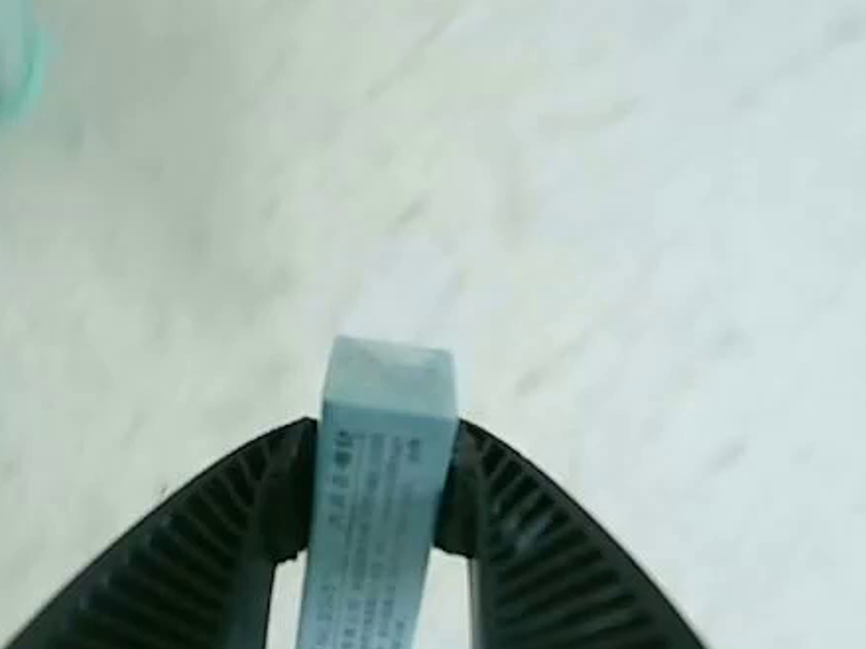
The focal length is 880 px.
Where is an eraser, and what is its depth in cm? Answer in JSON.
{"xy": [374, 531], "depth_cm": 12.3}
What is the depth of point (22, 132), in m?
0.204
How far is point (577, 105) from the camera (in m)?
0.238
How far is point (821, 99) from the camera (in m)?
0.258
